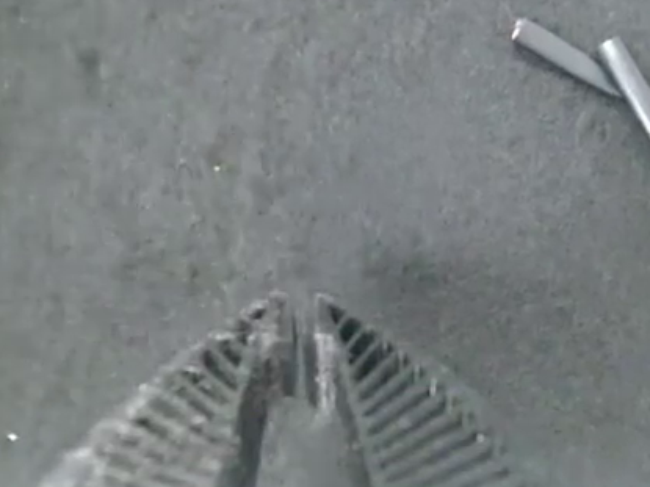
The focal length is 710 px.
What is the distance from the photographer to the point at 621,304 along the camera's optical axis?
14.6cm

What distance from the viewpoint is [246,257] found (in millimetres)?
149

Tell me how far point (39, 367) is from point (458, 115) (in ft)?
0.33

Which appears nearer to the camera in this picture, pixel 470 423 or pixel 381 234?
pixel 470 423

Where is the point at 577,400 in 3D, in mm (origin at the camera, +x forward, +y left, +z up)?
(148, -53, -33)

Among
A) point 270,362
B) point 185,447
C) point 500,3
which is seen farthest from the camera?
point 500,3

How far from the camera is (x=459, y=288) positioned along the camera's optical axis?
148mm

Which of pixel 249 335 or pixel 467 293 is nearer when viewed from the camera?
pixel 249 335

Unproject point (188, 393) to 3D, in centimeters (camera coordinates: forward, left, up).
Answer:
(10.2, 1.9, -2.1)

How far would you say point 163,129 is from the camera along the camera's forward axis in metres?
0.15

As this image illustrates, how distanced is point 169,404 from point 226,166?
6.1 centimetres

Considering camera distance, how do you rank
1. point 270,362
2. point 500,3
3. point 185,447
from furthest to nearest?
point 500,3, point 270,362, point 185,447

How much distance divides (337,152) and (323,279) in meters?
0.03

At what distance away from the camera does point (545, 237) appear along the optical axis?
146mm

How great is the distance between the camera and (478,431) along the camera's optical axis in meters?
0.09

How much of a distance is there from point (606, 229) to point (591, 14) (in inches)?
1.74

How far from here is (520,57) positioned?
144 mm

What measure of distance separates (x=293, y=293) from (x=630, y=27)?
8.8cm

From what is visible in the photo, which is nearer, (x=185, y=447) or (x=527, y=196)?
(x=185, y=447)

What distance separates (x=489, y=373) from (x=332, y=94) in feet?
0.22

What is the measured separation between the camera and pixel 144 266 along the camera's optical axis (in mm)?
150

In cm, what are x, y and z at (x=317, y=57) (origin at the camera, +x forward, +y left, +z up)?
(14.6, 0.2, 3.8)

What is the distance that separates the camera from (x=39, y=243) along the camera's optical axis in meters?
0.15
